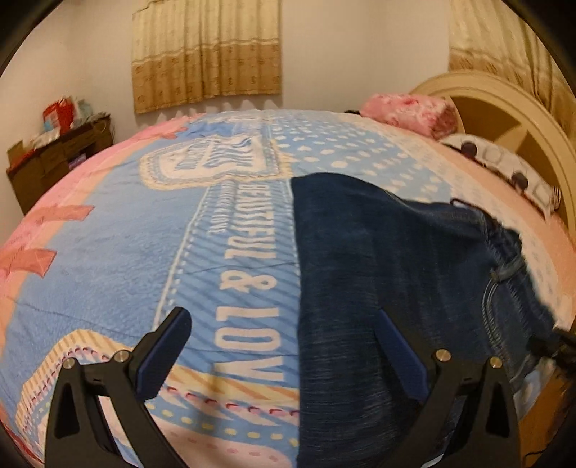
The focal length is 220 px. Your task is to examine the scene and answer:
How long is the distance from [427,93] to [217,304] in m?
1.89

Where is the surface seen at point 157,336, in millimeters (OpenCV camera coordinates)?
(-54, 39, 79)

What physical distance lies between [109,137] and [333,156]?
2.45 metres

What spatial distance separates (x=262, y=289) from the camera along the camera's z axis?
0.587 ft

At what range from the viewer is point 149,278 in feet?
0.59

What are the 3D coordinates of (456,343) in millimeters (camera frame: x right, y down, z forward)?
(125, 69, 108)

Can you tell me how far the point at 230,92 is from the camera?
1.72 meters

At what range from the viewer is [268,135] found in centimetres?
61.0

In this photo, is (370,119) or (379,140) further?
(370,119)

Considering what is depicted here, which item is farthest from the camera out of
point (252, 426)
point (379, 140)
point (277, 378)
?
point (379, 140)

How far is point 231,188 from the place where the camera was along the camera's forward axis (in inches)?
12.48

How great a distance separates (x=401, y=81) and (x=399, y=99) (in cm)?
76.4

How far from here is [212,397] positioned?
0.11m

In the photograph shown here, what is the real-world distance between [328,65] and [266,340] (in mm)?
2461

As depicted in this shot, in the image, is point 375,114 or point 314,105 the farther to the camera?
point 314,105

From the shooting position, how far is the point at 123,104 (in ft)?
4.98

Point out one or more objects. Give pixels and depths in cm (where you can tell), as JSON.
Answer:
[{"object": "patterned pillow", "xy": [504, 169]}, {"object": "dark cabinet", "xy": [54, 154]}, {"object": "cream headboard", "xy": [504, 119]}, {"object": "pink pillow", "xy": [406, 111], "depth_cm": 92.2}]

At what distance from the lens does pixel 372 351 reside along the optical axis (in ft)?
0.33
